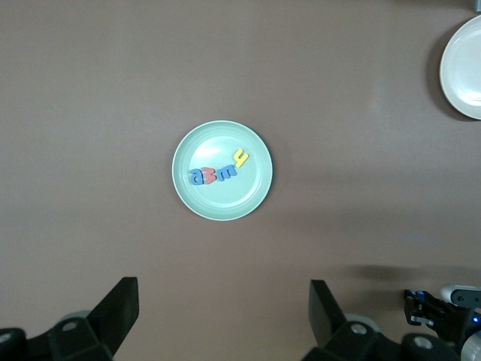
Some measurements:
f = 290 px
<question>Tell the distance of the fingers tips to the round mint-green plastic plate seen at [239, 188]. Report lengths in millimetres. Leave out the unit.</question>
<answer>438</answer>
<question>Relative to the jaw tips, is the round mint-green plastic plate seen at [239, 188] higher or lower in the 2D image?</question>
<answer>higher</answer>
